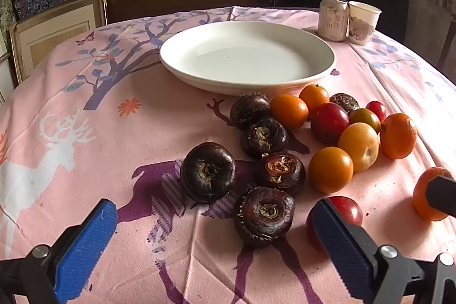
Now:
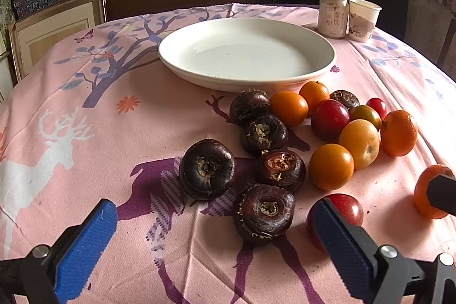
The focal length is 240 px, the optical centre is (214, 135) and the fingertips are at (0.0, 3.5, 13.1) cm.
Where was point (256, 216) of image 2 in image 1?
[256, 218]
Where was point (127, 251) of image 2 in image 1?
[129, 252]
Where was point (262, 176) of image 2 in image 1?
[262, 179]
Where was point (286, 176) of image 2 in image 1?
[286, 179]
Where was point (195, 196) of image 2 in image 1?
[196, 198]
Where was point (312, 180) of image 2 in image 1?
[312, 183]
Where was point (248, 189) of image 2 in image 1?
[249, 191]
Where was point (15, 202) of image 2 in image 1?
[16, 203]
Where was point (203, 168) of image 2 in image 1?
[203, 171]
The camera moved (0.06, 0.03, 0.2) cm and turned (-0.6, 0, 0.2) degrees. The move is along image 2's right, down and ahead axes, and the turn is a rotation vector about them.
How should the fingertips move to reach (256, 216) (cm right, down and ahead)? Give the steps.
In image 1: (256, 218)
Lens distortion: small
Without the rotation = (256, 218) rotated by (0.6, 0, -0.2) degrees = (256, 215)
Parallax in y = 215 - 216 = -1 px, too small to triangulate
Depth by eye ~ 14.7 cm
Right of the camera ~ 2.7 cm
Down from the camera ~ 5.2 cm
Offset = (right, down, depth) - fingertips = (2.7, 5.2, 14.7) - (0.0, 3.5, 13.1) = (2.7, 1.7, 1.6) cm
Would closing now pinch that exact spot? no
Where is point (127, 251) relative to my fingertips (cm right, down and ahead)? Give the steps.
In image 1: (129, 252)
Lens distortion: too large to triangulate
Depth by eye ~ 15.0 cm
Right of the camera ~ -6.2 cm
Down from the camera ~ 8.3 cm
Offset = (right, down, depth) - fingertips = (-6.2, 8.3, 15.0) - (0.0, 3.5, 13.1) = (-6.2, 4.8, 1.9) cm
Would closing now pinch that exact spot? no
